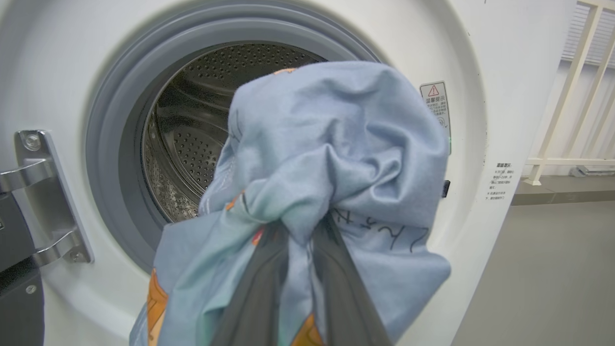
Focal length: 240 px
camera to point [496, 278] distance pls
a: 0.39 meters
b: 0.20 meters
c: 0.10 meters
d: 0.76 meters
d
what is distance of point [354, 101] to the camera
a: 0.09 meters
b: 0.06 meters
a
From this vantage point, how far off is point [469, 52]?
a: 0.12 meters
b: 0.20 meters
b
